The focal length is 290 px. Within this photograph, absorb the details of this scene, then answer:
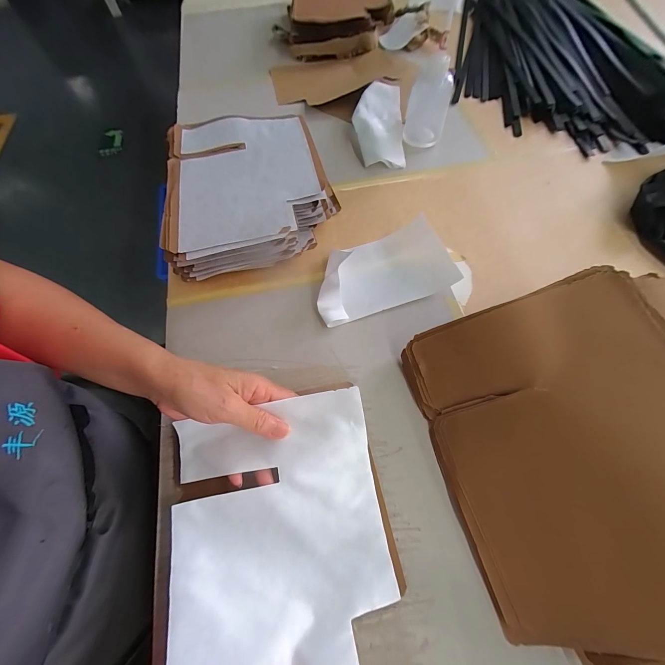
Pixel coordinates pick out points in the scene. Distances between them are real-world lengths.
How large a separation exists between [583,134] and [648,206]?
0.644 feet

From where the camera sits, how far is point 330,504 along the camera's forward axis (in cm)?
26.7

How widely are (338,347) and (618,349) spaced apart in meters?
0.250

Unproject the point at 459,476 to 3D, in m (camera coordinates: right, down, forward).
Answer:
(0.121, 0.137, 0.280)

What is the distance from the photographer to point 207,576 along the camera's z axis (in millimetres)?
232

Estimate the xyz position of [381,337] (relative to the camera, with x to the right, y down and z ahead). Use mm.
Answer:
(60, 6, 357)

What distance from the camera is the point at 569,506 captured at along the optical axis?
23.2cm

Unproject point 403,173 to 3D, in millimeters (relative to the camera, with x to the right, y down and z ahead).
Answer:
(117, -263, 484)

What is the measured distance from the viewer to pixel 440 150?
504 mm

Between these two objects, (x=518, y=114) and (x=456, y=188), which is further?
(x=518, y=114)

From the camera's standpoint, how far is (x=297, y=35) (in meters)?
0.601

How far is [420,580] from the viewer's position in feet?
0.842

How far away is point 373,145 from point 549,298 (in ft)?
1.257

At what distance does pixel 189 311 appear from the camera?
1.217ft

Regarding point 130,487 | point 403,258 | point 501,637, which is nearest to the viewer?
point 501,637

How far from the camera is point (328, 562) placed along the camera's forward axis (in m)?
0.252

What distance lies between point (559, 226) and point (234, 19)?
892 millimetres

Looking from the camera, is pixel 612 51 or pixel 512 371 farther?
pixel 612 51

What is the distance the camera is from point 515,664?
231 mm

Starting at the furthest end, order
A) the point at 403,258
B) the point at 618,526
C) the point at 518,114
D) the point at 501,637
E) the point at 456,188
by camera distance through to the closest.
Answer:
the point at 518,114, the point at 456,188, the point at 403,258, the point at 501,637, the point at 618,526

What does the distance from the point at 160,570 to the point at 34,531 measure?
109 millimetres

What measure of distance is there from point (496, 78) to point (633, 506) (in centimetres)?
70.9

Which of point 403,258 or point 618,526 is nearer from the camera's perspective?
point 618,526
